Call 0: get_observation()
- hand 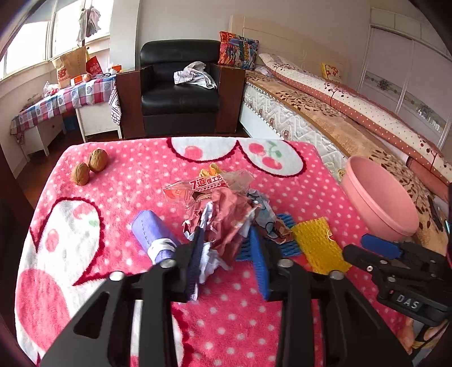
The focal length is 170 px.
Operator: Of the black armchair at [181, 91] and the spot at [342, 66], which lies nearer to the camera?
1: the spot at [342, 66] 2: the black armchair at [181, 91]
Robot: 2
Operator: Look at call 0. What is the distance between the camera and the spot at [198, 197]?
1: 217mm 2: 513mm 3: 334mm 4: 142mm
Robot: 4
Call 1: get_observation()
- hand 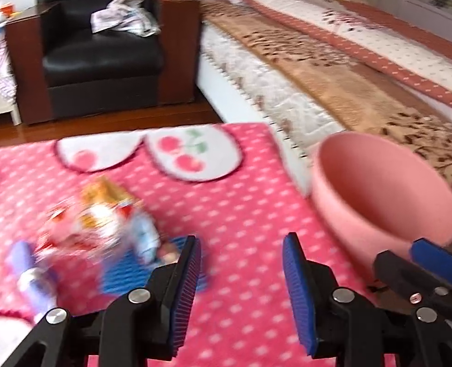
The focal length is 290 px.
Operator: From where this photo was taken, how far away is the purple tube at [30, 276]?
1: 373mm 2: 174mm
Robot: 2
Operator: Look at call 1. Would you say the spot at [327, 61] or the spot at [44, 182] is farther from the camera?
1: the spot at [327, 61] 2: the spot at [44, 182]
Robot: 1
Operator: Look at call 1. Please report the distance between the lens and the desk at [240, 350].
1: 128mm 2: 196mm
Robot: 2
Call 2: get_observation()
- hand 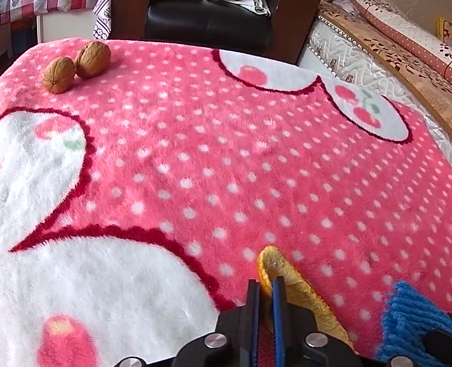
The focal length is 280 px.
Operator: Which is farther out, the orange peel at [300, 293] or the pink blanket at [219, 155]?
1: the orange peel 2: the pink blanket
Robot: 2
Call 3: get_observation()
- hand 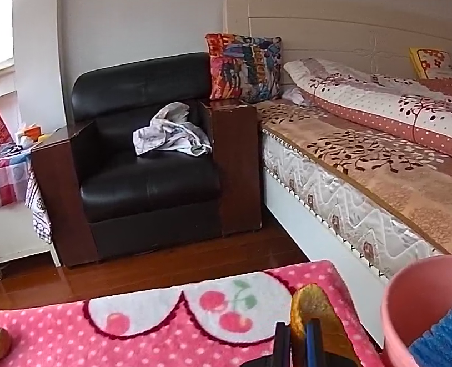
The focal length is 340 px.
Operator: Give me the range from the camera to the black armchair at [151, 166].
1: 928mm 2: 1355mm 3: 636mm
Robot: 2
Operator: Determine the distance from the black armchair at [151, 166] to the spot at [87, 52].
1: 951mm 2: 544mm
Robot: 1
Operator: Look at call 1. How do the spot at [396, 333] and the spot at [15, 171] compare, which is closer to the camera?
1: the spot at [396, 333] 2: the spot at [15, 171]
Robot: 1
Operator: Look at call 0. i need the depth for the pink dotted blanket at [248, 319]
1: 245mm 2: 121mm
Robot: 2
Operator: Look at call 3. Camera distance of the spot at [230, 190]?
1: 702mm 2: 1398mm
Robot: 2
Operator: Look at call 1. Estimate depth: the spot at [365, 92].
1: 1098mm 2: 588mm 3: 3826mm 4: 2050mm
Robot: 2
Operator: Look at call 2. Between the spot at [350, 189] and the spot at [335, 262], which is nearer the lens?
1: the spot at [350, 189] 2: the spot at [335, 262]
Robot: 2
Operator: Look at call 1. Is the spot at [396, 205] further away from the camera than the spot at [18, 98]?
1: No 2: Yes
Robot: 1
